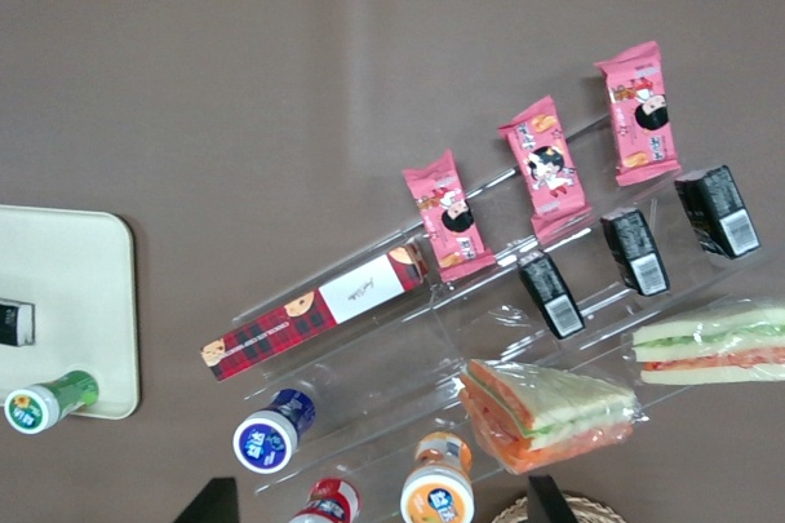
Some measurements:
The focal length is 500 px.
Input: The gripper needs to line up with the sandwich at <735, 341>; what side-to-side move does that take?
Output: For the sandwich at <735, 341>: 23.0 centimetres right.
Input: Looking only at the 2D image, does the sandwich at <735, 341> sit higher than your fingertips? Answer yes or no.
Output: Yes.
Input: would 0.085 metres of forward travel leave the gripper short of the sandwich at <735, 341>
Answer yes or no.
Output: Yes.
